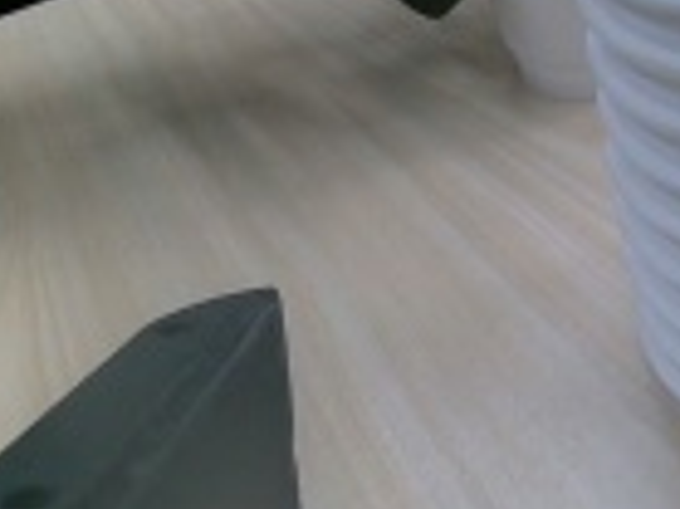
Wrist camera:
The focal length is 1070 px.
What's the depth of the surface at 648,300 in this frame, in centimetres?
20.9
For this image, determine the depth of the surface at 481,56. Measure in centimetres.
36.8
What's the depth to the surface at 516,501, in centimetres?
21.1
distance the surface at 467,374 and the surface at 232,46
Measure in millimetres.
228
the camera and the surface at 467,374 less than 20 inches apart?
yes
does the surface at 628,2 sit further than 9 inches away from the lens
no
